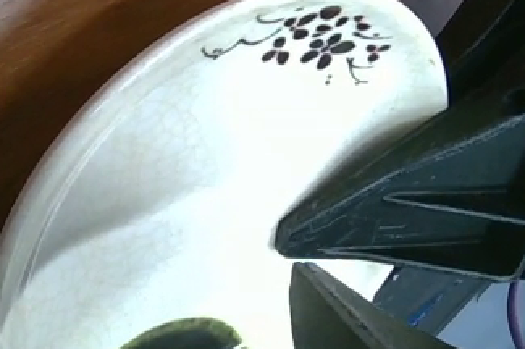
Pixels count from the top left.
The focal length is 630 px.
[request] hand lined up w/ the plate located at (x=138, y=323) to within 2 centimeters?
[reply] no
